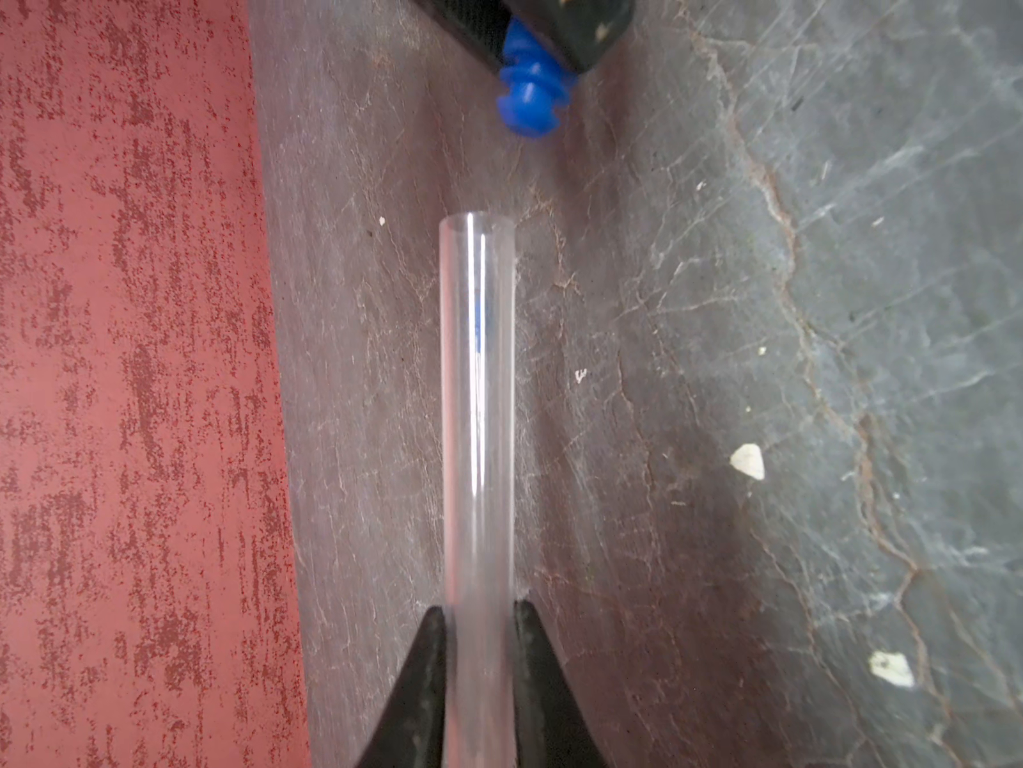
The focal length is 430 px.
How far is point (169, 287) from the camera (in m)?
0.466
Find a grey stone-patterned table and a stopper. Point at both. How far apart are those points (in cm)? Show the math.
Grey stone-patterned table: pixel (868, 331), depth: about 9.7 cm
Stopper: pixel (532, 86), depth: about 8.5 cm
Offset across the image: about 8.9 cm
Depth offset = 9.7 - 8.5 = 1.2 cm
Straight-line distance = sqrt(offset across the image^2 + depth offset^2) = sqrt(8.9^2 + 1.2^2) = 9.0 cm
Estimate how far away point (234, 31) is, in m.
0.557
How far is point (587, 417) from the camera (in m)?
0.159
